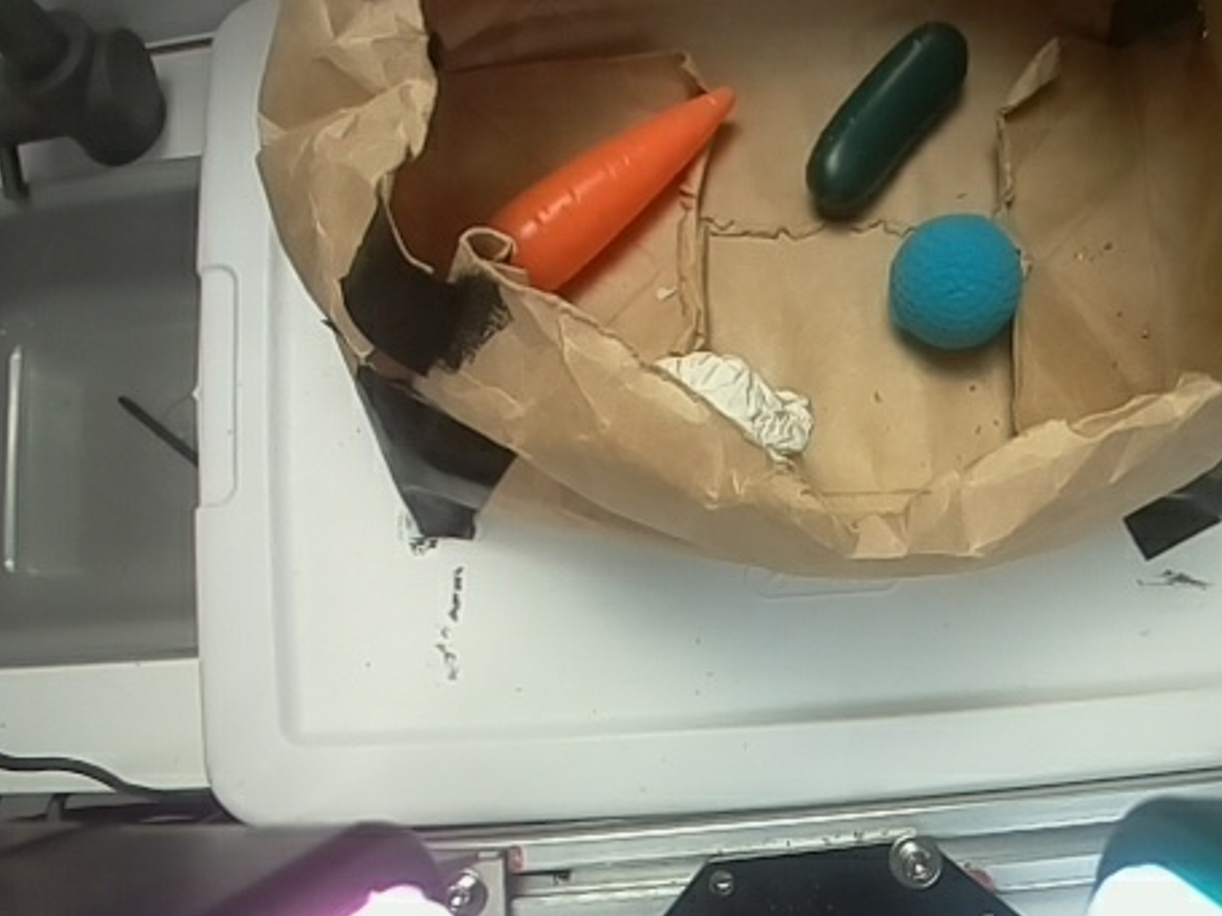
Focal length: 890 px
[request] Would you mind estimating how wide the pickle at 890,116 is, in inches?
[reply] About 1.1 in across.
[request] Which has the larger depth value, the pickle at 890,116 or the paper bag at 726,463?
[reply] I think the pickle.
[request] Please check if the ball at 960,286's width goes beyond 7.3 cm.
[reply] no
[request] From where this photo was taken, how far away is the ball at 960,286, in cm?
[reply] It's roughly 26.6 cm from the lens.
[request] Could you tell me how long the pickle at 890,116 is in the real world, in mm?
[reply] 75 mm.
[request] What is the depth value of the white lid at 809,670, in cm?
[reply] 28.4 cm.
